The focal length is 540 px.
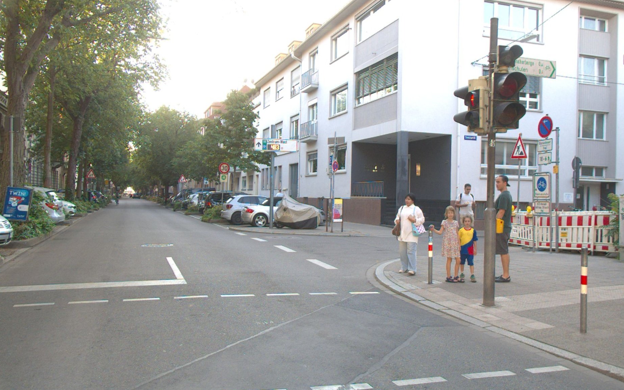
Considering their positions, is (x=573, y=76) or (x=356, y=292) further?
(x=573, y=76)

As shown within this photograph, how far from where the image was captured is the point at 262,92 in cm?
4790

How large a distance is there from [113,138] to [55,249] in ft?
104

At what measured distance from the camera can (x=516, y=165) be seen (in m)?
25.1

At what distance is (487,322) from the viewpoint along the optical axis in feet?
22.5

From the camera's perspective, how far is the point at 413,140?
88.2ft

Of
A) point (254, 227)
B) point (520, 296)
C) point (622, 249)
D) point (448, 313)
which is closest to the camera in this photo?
point (448, 313)

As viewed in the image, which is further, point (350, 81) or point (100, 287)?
point (350, 81)

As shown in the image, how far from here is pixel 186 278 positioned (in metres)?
9.48

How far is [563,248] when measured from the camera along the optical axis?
15435mm

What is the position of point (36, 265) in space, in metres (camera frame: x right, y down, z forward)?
(-5.66, 1.38, 11.23)

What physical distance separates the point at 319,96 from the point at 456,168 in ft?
39.2

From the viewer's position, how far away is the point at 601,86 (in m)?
26.9

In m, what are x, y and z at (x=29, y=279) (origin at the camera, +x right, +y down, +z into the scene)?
(-4.85, 1.38, 9.39)

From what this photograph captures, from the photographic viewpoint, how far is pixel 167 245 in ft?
49.0

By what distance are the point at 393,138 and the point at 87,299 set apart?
67.1 feet

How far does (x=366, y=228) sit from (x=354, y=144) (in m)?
6.37

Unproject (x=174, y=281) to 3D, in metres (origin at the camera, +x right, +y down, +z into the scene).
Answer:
(-2.31, 1.39, 9.22)

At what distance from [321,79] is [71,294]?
2662 cm

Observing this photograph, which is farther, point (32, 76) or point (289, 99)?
point (289, 99)

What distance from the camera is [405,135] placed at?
23.2 m

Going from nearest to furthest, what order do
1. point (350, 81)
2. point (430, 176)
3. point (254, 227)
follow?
1. point (254, 227)
2. point (430, 176)
3. point (350, 81)

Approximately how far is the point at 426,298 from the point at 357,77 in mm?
21266
